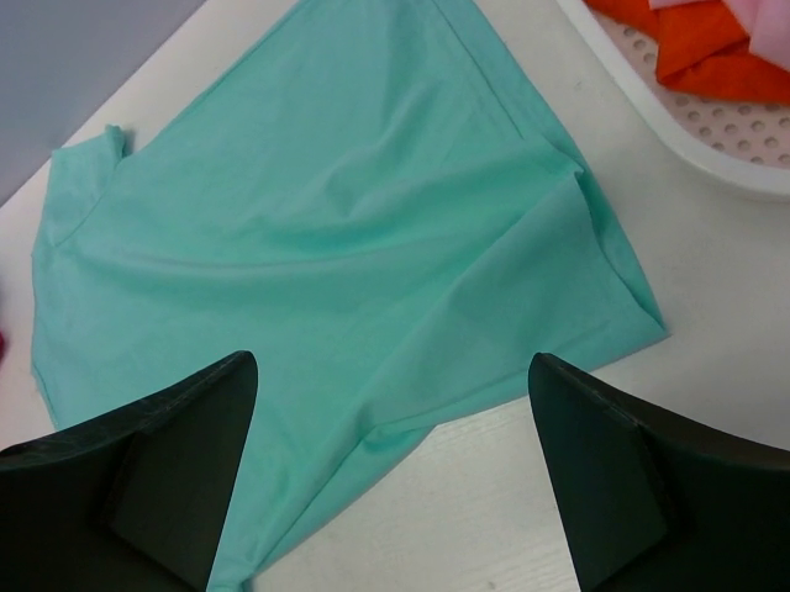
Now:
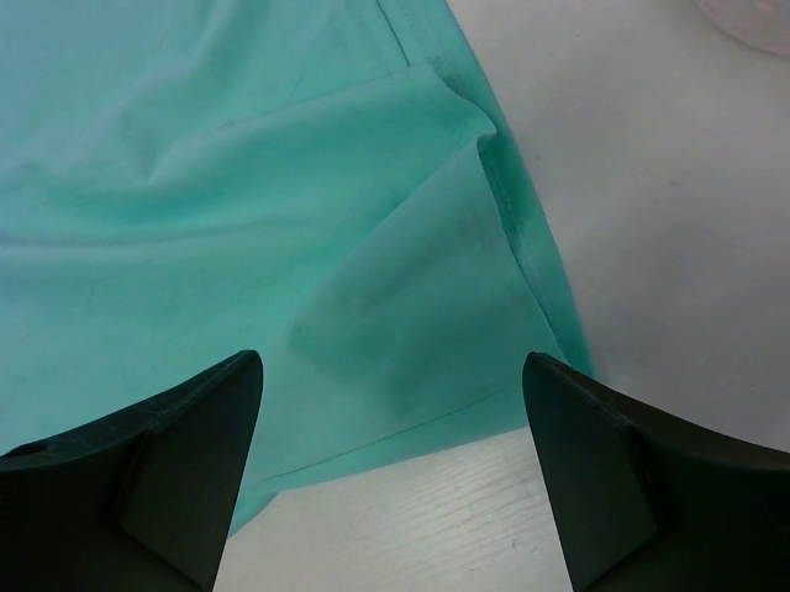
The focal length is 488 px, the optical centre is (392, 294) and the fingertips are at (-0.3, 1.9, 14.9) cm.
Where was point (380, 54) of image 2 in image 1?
[503, 134]
